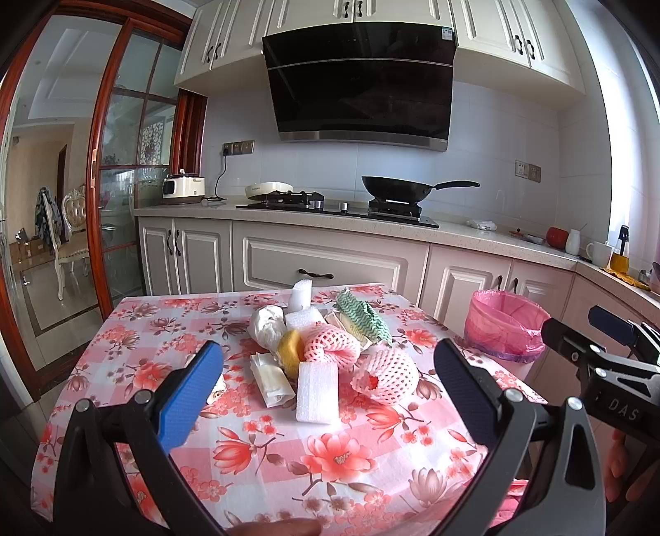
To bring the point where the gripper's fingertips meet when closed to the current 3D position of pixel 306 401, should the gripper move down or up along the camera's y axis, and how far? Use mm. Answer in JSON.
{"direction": "down", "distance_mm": 127}

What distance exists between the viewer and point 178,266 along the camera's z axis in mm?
1127

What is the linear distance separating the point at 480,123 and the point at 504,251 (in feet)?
2.805

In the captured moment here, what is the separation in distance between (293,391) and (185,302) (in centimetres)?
41.3

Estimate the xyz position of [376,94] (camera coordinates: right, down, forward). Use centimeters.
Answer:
(22.2, -82.4, 96.4)

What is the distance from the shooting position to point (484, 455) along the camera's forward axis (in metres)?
0.219

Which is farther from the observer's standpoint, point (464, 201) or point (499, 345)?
point (464, 201)

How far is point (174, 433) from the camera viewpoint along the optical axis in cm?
6.1

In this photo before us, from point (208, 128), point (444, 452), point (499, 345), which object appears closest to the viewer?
point (444, 452)

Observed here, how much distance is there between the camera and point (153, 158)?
1.323 metres

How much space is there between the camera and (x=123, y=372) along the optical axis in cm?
30.0

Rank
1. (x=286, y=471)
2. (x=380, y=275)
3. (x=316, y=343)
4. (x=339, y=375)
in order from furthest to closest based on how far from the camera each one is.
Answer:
(x=380, y=275), (x=339, y=375), (x=316, y=343), (x=286, y=471)

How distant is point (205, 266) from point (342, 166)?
878 mm

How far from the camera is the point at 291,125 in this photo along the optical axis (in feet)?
3.925

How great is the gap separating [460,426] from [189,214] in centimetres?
117.5

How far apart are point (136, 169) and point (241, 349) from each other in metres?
1.579

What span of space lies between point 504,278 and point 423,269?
0.288 meters

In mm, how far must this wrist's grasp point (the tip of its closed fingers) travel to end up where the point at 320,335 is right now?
234

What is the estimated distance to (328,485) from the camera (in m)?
0.201

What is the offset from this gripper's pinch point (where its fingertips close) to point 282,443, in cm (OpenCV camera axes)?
(-5.6, 17.3, 12.3)

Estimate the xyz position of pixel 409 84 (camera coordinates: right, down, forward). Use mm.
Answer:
(363, -840, 876)

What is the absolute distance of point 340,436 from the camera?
272mm

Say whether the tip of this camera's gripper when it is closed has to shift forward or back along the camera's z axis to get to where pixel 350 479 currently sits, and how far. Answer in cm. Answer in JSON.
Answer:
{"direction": "forward", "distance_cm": 7.9}

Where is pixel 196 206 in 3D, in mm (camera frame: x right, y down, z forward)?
(-638, -313, 1089)

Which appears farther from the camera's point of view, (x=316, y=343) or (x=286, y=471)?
(x=316, y=343)

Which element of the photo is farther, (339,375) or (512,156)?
(512,156)

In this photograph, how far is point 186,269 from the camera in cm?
111.4
